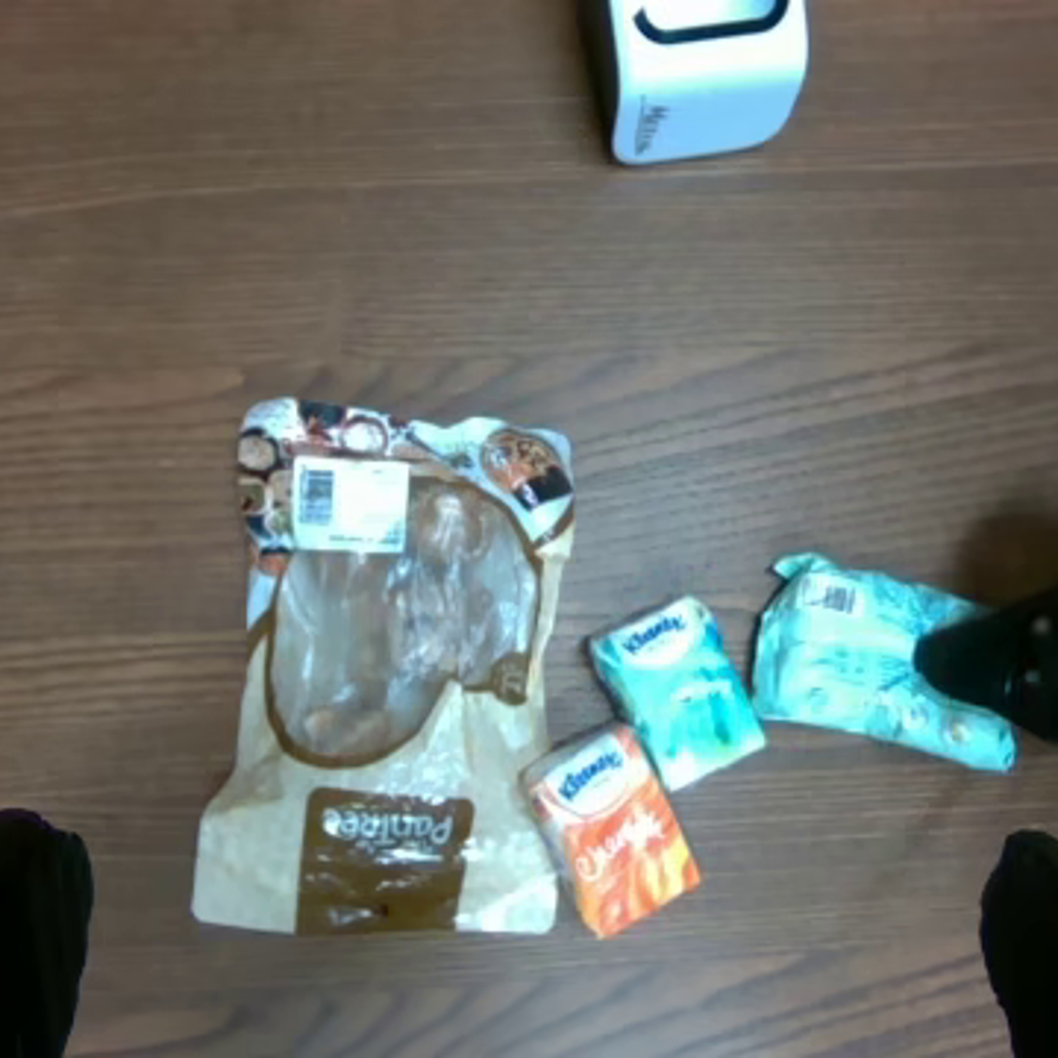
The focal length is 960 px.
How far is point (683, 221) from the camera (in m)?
0.47
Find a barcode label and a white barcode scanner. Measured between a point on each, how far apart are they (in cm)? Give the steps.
Barcode label: pixel (348, 489), depth ≈ 41.0 cm
White barcode scanner: pixel (700, 60), depth ≈ 41.9 cm
Gap across the image ≈ 24.4 cm
Depth gap = 41.9 − 41.0 = 0.9 cm
Distance = √(gap across the image² + depth gap²) = √(24.4² + 0.9²) = 24.4 cm
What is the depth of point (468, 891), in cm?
41.1
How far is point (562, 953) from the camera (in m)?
0.42
